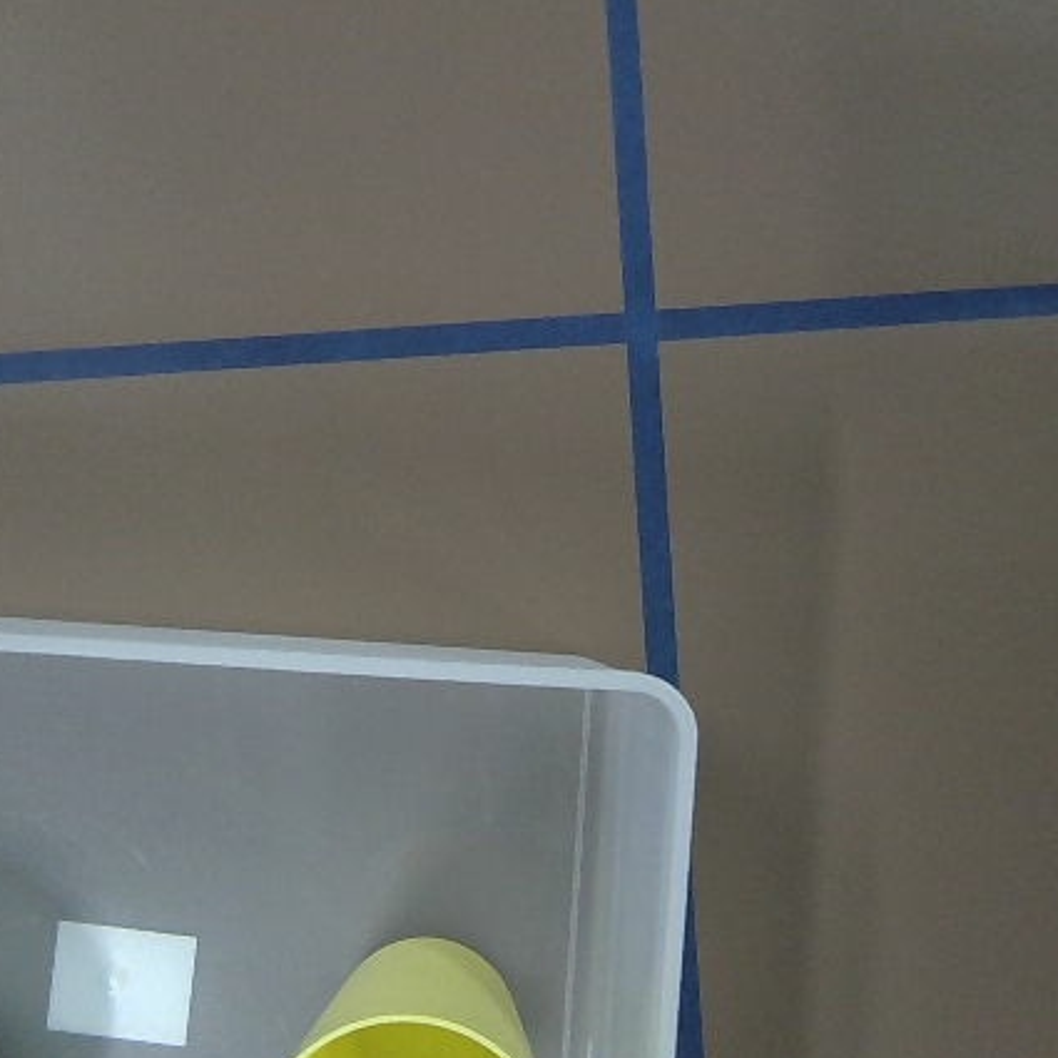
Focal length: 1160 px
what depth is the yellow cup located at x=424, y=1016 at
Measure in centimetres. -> Roughly 28.5 centimetres
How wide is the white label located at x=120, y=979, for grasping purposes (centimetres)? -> Roughly 4.4 centimetres
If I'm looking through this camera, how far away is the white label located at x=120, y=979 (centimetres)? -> Roughly 36.8 centimetres
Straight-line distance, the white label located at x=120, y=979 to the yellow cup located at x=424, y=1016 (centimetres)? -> Roughly 13.2 centimetres
